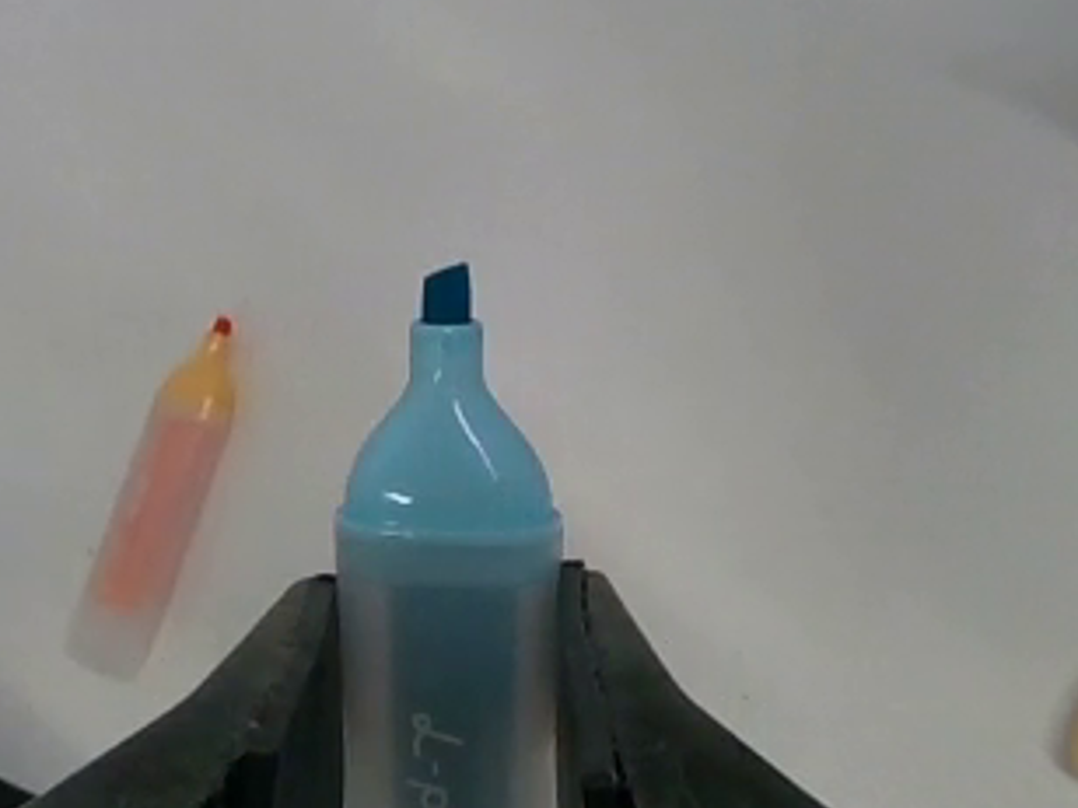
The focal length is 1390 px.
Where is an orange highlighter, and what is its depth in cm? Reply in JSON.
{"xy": [190, 421], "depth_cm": 38.3}
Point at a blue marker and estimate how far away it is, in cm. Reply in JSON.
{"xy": [446, 533], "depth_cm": 14.0}
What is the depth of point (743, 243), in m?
0.344
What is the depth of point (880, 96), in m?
0.340
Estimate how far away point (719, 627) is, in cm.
32.3
